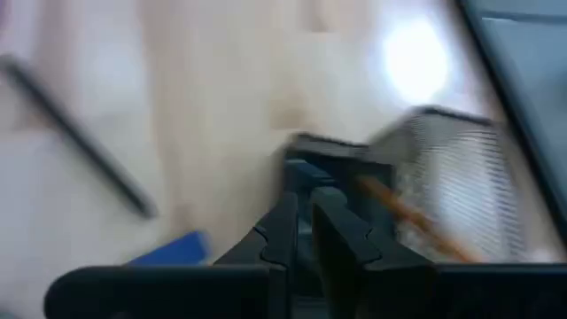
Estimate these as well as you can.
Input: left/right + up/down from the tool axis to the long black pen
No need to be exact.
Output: 187mm left, then 41mm up.
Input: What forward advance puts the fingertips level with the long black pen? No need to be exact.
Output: 104mm.
